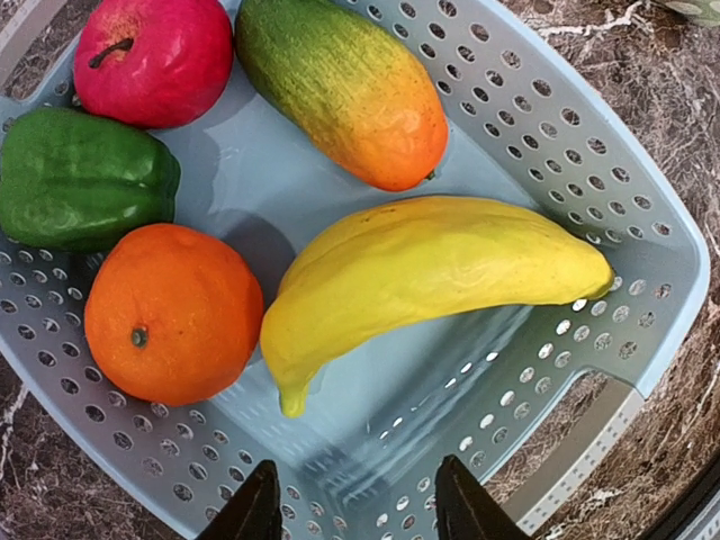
- Identify whichever of pixel [230, 450] and pixel [176, 471] lies farther from the camera. Use a full sentence.
- Depth comparison of pixel [230, 450] and pixel [176, 471]: the farther is pixel [230, 450].
- Estimate depth: pixel [433, 406]. Use a full sentence.
- The camera is separated from pixel [433, 406] by 186 mm.
- Camera-to-pixel [549, 226] range? Use a full sentence.
- The depth of pixel [549, 226] is 132 mm.
- Let me know the depth of pixel [54, 191]. Use a full sentence.
- In this image, the depth of pixel [54, 191] is roughly 122 mm.
- From pixel [230, 450], how far is pixel [584, 335]? Use a full sentence.
- Taking depth into account, pixel [230, 450] and pixel [584, 335] are 172 mm apart.
- Measure pixel [549, 226] to pixel [54, 191], straight line. Use a full sentence.
- The actual distance between pixel [549, 226] and pixel [54, 191] is close to 195 mm.
